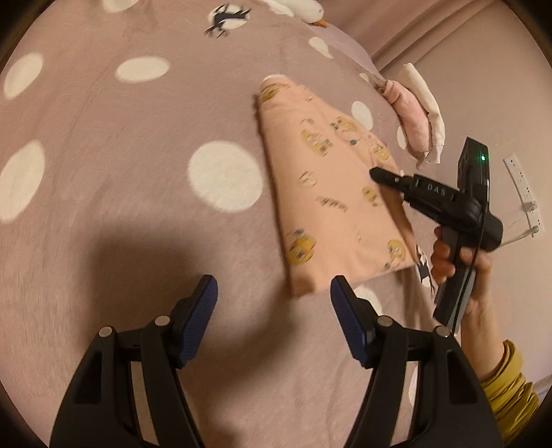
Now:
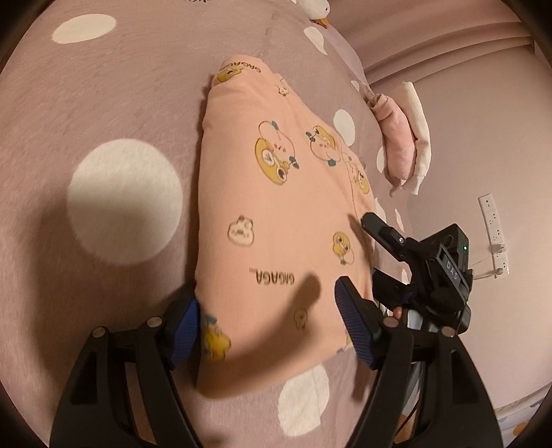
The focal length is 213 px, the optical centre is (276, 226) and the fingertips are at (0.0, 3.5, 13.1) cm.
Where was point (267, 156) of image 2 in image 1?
[311, 140]
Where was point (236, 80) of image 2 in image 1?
[276, 97]
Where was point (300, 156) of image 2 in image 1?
[331, 139]
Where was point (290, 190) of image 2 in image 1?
[328, 158]
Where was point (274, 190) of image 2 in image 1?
[320, 159]
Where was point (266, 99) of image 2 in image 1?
[299, 106]
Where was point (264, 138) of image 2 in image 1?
[306, 129]
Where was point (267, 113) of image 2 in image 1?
[303, 115]
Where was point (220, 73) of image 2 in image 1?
[263, 94]
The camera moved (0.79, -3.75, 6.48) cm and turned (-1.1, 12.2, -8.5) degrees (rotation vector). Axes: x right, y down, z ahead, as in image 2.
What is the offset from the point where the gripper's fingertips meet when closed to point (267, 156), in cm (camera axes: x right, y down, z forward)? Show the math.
Same point in image 1: (311, 140)
Lens distortion: too large to triangulate
Depth by eye ≈ 11.9 cm
Right of the camera ≈ -0.5 cm
Down from the camera ≈ -4.1 cm
From the fingertips = (right, down, depth) - fingertips = (-0.5, -4.1, 11.9) - (0.0, 3.5, 13.1) = (-0.5, -7.6, -1.2) cm
Between the fingers? no
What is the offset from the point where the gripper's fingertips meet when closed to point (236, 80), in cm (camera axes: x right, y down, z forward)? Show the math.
Same point in image 1: (276, 97)
Lens distortion: too large to triangulate
Depth by eye ≈ 11.8 cm
Right of the camera ≈ -2.7 cm
Down from the camera ≈ -10.0 cm
From the fingertips = (right, down, depth) - fingertips = (-2.7, -10.0, 11.8) - (0.0, 3.5, 13.1) = (-2.7, -13.5, -1.3) cm
Between the fingers? no
